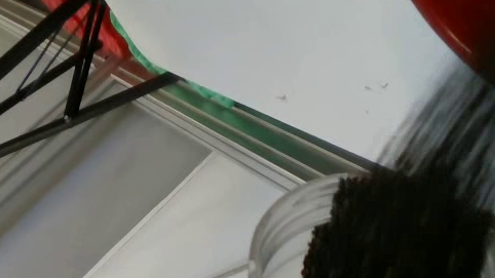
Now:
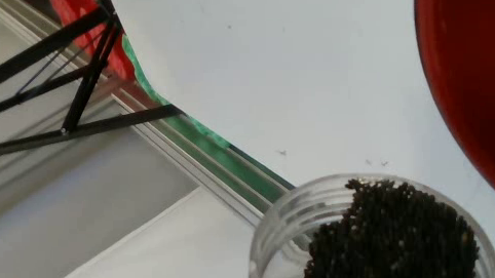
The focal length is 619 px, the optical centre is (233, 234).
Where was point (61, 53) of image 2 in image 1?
[52, 42]
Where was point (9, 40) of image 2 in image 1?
[1, 38]
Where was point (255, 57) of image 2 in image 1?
[237, 5]
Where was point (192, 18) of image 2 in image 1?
out of view
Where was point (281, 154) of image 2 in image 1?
[282, 99]
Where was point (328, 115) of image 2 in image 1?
[319, 50]
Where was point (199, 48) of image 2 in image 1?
[182, 7]
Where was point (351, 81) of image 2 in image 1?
[336, 9]
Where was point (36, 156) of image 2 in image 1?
[48, 149]
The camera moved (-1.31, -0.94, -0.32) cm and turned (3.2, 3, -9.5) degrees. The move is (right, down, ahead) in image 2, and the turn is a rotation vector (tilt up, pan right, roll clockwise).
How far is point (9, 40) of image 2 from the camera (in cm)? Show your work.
Match in image 1: (1, 38)
Lens distortion: small
With the camera's turn undone = (1, 38) rotated by (-3.2, -3, 9.5) degrees = (1, 34)
Parallax in x = 1 - 9 = -8 px, too small to triangulate
Depth ≈ 150.1 cm
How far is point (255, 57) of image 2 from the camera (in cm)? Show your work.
Match in image 1: (237, 5)
Lens distortion: small
With the camera's turn undone = (237, 5) rotated by (-3.2, -3, 9.5) degrees = (239, 45)
Parallax in x = 239 - 255 = -16 px
Pixels from centre = 239 - 233 = 6 px
Depth = (focal length × move right - pixels from centre × move ahead) / parallax = (619 × (-1.31) - 6 × (-0.32)) / (-16) = (-810.89 - (-1.92)) / (-16) = -808.97 / (-16) = 50.6 cm
